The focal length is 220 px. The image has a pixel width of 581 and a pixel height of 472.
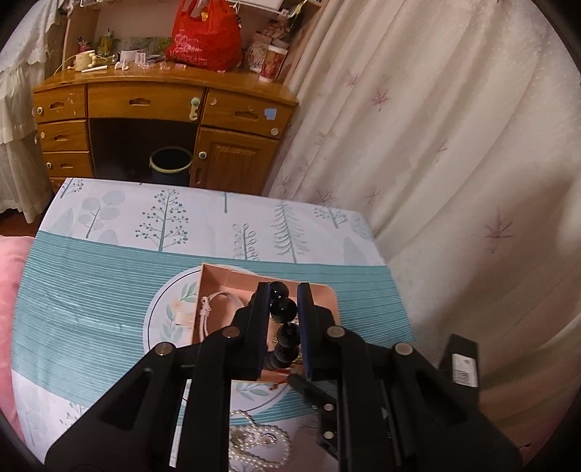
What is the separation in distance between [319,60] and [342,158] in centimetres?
44.9

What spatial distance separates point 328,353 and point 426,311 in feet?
1.291

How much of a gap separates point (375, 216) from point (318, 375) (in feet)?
1.679

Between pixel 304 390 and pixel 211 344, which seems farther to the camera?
pixel 304 390

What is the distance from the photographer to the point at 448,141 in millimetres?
348

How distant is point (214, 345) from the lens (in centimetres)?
7.3

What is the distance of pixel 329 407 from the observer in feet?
0.468

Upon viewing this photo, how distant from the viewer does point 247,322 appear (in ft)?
0.295

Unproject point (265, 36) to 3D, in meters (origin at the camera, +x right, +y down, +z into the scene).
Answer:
(-0.104, -1.006, 0.849)

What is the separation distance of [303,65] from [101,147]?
0.988 metres

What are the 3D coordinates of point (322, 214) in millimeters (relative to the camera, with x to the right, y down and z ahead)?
(82, -29, 480)

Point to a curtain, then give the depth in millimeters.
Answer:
(435, 145), 371 millimeters

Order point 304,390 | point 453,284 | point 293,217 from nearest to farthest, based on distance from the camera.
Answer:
point 304,390
point 453,284
point 293,217

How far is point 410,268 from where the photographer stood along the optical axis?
15.66 inches

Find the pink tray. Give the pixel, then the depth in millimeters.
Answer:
(225, 278), 272 millimeters

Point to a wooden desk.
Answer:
(163, 108)

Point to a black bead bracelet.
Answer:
[283,316]

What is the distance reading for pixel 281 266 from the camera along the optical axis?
35.3 cm

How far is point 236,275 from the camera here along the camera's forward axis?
0.878 ft

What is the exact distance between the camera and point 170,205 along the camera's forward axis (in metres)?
0.346

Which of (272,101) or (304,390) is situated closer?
(304,390)
